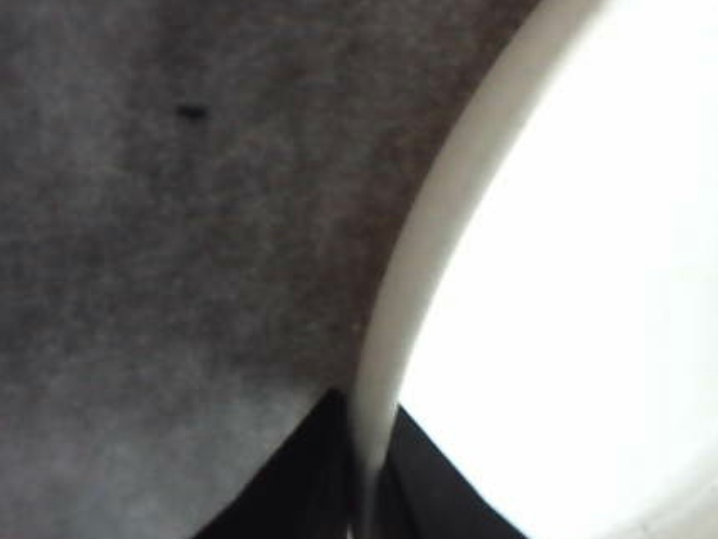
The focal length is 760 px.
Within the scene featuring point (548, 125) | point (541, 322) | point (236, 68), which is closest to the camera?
point (236, 68)

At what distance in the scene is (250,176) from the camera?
10.8 cm

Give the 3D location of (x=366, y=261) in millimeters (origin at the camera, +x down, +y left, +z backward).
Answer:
(-1, -1, -126)

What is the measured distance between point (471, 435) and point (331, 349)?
0.039m

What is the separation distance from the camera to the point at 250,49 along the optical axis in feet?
0.325

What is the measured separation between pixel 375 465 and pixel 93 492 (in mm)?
49

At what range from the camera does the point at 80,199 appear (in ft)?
0.322

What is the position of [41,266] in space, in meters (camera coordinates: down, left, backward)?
(0.000, 0.041, -0.100)

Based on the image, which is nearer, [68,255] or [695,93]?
[68,255]

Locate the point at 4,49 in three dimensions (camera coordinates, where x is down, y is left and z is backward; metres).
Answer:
(-0.025, 0.040, -0.085)

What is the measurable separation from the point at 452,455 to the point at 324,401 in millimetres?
43

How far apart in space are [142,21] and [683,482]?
7.48 inches

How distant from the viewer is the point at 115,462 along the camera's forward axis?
0.399ft

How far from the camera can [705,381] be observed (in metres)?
0.194

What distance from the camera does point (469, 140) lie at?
92 mm

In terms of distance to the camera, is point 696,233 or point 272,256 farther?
point 696,233

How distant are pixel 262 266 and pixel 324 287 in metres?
0.013

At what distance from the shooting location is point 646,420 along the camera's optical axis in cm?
18.8

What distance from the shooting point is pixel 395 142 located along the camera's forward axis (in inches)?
4.62

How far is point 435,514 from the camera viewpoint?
0.278 feet

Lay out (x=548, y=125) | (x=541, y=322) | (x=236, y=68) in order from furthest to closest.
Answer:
1. (x=541, y=322)
2. (x=548, y=125)
3. (x=236, y=68)

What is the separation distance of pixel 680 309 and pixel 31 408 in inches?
5.22

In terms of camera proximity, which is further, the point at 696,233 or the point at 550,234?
the point at 696,233
